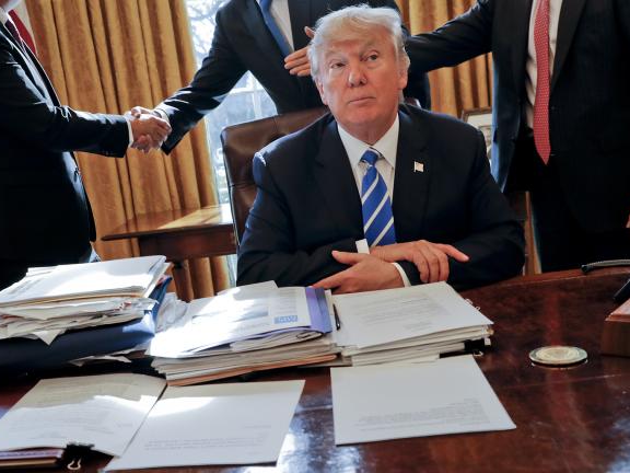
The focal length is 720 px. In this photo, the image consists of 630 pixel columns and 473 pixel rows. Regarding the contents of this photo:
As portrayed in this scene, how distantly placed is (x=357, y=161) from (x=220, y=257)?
1.92m

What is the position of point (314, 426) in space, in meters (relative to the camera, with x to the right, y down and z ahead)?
(0.00, 0.25, 0.96)

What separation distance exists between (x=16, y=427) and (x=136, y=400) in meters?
0.17

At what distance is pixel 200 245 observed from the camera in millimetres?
2961

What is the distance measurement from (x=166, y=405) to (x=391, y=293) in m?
0.51

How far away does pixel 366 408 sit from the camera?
3.23 ft

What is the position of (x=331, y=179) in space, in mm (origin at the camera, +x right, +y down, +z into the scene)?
(43, -146, 1833)

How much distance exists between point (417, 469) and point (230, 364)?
420mm

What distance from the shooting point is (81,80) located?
11.4 feet

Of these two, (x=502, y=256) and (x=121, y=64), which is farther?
(x=121, y=64)

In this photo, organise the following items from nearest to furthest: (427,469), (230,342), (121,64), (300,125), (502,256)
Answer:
(427,469)
(230,342)
(502,256)
(300,125)
(121,64)

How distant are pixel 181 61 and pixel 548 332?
275 cm

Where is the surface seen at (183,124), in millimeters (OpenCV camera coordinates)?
(-525, -446, 2846)

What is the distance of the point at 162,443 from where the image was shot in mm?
958

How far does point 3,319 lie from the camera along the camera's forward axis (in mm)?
1235

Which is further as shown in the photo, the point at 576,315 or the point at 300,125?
the point at 300,125

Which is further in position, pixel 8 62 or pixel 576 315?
pixel 8 62

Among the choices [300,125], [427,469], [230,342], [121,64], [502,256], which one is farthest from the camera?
[121,64]

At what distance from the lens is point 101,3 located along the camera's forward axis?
11.2ft

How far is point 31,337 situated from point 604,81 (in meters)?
1.71

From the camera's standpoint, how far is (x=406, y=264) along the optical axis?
1603 mm

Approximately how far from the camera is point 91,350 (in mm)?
1188

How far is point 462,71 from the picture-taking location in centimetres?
364
